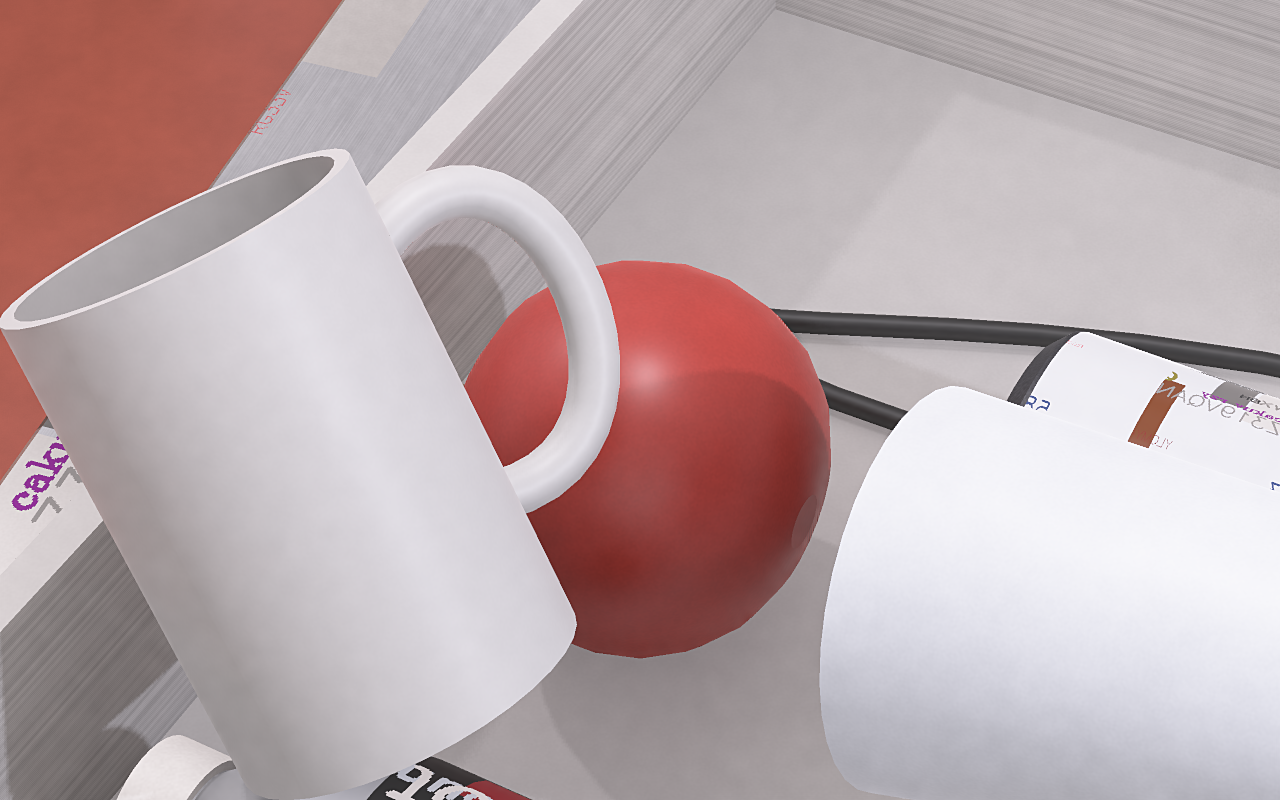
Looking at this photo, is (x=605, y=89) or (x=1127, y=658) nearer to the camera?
(x=1127, y=658)

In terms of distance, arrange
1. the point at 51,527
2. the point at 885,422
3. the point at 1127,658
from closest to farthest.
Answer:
the point at 1127,658, the point at 51,527, the point at 885,422

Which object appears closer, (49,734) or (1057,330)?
(49,734)

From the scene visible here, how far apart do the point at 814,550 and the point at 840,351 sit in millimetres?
66

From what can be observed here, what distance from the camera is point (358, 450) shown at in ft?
1.604

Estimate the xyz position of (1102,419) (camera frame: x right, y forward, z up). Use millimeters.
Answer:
(92, 565, -4)

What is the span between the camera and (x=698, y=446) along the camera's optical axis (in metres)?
0.562

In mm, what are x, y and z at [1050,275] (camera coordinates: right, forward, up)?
(102, 705, 31)

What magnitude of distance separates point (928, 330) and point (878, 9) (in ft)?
0.392

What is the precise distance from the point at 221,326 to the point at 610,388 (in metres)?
0.093

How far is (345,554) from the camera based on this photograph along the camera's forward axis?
0.490m

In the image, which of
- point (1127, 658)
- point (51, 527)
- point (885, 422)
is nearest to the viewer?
point (1127, 658)

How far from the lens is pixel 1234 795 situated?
0.475 m

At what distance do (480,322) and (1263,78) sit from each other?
210 mm

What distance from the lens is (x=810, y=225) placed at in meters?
0.719

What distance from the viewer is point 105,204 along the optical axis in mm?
2084

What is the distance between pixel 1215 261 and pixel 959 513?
237mm

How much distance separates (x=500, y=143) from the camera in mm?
654

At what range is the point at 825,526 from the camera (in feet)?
2.117

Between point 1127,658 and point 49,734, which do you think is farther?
point 49,734

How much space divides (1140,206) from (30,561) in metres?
0.314

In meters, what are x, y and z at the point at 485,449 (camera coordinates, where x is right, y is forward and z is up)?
(-0.028, 0.516, -0.009)

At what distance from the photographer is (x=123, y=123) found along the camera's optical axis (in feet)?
7.057
